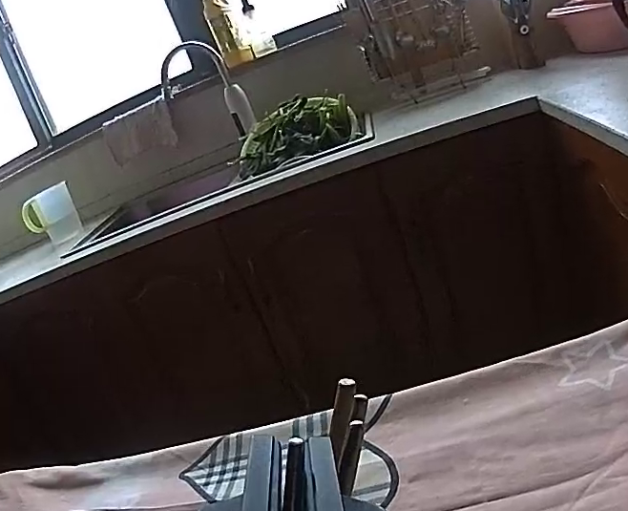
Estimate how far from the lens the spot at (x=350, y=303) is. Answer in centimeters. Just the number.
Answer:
129
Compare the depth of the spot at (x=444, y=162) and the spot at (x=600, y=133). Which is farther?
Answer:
spot at (x=444, y=162)
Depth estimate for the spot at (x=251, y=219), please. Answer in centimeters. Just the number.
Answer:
123
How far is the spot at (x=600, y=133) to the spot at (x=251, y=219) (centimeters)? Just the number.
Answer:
72
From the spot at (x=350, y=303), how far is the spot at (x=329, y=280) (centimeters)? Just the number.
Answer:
7
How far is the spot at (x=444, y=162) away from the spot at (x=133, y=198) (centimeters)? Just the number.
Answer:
105
